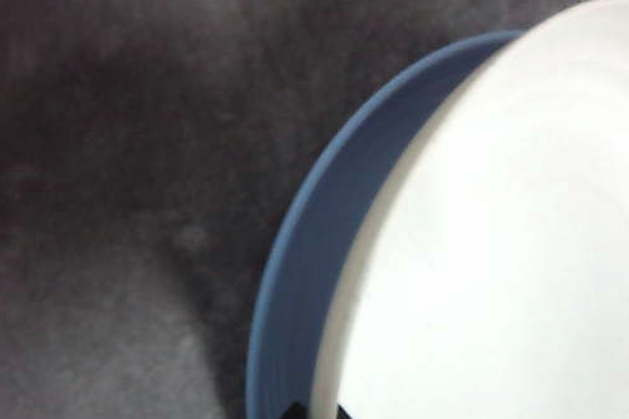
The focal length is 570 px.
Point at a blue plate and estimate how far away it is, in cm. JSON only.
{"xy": [328, 210], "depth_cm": 17.4}
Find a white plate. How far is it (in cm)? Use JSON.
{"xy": [515, 339], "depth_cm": 17.5}
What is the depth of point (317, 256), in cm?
17.1
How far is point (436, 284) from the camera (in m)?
0.153
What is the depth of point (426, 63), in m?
0.184
